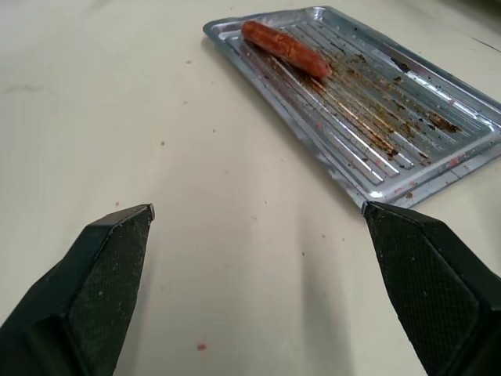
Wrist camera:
If the tray at (394,127) is the target, which direction of camera turn would correct the aim, left or right?
=> Right.
To keep a napkin apart from the tray at (394,127), which side of the photo, right or left, should it be placed on?
=> Left.
